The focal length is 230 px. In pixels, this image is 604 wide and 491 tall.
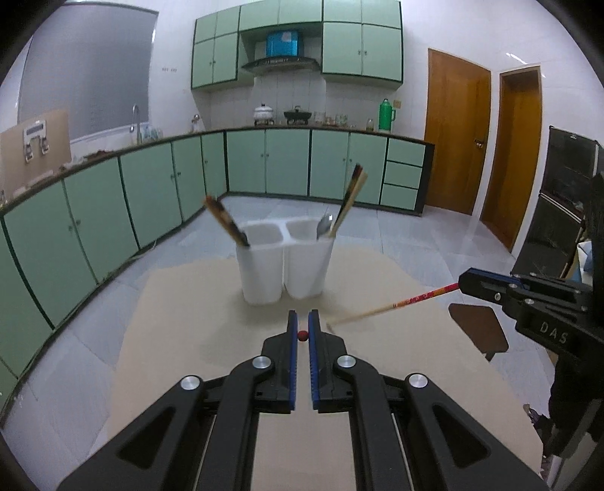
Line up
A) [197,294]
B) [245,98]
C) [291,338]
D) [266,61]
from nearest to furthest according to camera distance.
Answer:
1. [291,338]
2. [197,294]
3. [266,61]
4. [245,98]

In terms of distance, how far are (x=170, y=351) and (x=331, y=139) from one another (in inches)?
84.19

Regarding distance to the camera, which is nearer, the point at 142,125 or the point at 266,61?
the point at 142,125

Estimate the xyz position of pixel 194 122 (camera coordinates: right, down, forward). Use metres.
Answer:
(-1.271, -1.584, 2.180)

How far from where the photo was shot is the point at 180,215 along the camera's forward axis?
68.35 inches

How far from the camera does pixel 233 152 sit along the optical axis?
7.342 feet

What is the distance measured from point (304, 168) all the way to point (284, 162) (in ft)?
0.677

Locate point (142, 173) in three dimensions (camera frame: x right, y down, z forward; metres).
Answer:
(-1.100, -0.576, 1.237)

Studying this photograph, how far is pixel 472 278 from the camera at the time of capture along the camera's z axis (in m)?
0.139

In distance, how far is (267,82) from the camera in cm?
217.1

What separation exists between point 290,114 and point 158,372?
8.057 ft

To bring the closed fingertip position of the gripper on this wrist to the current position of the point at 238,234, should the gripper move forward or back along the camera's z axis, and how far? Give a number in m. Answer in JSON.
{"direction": "forward", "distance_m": 0.153}

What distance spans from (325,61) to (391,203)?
5.176 feet

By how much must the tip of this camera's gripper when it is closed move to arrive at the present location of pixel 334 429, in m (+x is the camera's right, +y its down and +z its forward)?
(0.038, 0.163, 0.080)

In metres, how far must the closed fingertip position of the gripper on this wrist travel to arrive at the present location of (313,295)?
0.281

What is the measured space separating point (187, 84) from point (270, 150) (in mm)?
1417

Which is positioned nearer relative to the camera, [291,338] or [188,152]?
[291,338]

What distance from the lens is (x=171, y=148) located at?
1.437 meters

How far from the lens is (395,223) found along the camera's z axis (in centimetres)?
197.1

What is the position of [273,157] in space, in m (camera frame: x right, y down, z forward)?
(-0.289, -1.011, 2.188)

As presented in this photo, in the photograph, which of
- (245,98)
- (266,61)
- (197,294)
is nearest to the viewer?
(197,294)

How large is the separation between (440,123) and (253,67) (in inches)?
84.84

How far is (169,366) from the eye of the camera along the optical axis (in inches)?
10.37

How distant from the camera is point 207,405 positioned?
62mm

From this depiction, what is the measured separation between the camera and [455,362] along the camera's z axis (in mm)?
275

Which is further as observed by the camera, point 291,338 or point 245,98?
point 245,98

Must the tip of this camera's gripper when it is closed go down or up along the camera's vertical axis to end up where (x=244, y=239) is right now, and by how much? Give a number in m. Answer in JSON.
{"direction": "up", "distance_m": 0.058}
